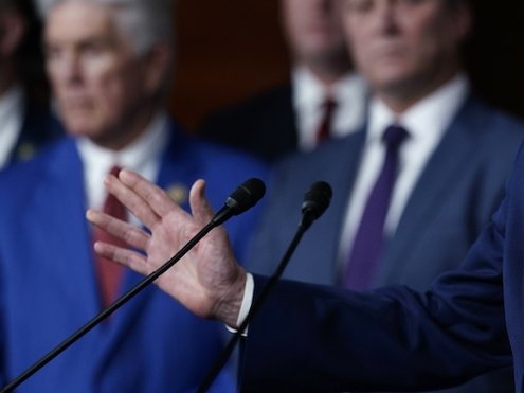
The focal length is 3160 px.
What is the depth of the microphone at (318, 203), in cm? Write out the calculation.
Edge pixels: (325, 181), (306, 224)
Actual size parallel to the image plane ~ 7.0 cm
Size in pixels = sqrt((325 - 306)**2 + (224 - 181)**2) = 47 px
Depth = focal length * actual size / size in pixels = 3160 * 7.0 / 47 = 470.6 cm
